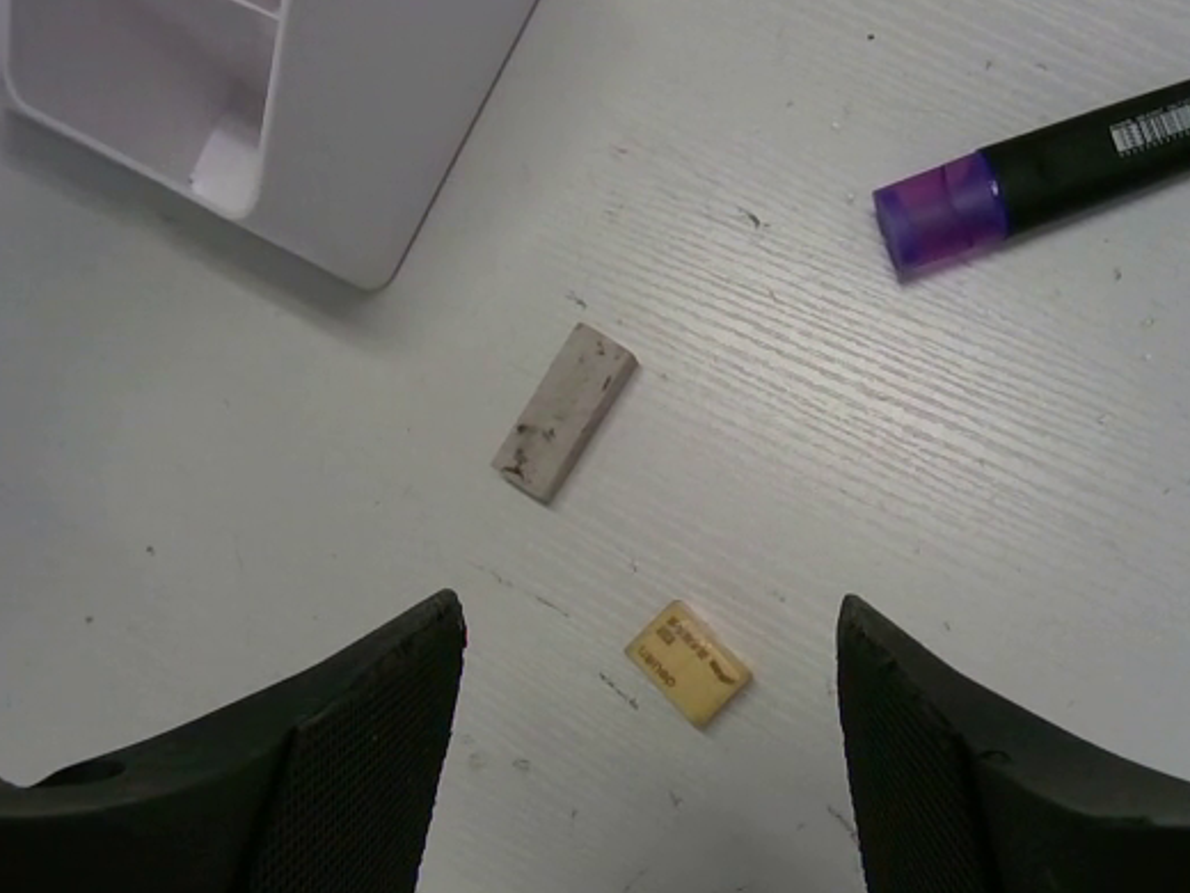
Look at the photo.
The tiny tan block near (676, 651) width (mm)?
About 22mm.

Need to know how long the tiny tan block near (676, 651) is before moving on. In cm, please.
About 3.3cm.

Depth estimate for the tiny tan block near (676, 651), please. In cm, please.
About 26.7cm.

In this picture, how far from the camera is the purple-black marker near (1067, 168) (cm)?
About 25.2cm.

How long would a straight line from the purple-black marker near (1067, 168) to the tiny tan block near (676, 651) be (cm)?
About 17.8cm.

